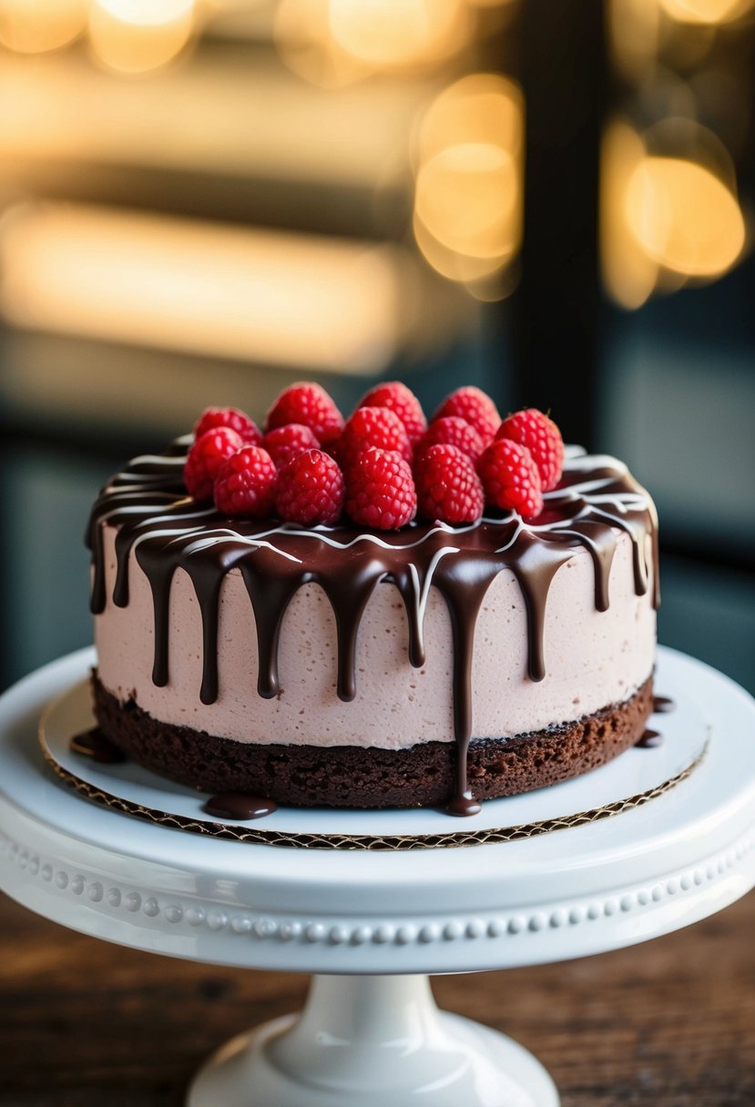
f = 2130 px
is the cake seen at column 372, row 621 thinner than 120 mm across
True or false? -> false
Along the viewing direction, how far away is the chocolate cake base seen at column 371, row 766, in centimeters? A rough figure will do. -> Around 68 cm.
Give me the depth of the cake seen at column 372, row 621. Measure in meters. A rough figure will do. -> Somewhere near 0.67 m.
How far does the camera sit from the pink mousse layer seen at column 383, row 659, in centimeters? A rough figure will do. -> Around 67 cm.
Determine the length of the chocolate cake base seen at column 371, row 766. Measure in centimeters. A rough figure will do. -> Approximately 17 cm.
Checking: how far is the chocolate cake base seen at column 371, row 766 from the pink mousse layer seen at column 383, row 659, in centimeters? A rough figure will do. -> I get 4 cm.
